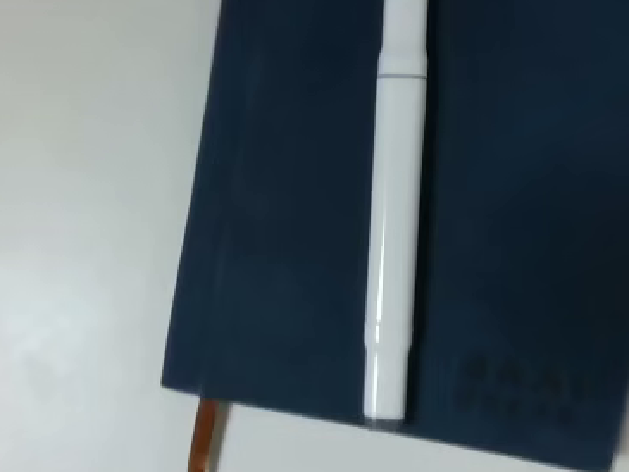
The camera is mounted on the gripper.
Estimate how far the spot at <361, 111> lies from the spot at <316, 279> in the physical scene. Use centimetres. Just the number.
5.8
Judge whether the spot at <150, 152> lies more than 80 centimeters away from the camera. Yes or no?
no
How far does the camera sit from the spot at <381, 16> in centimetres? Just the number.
34.7
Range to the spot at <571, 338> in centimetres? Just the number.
34.6
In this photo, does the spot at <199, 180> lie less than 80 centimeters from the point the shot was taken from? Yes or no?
yes
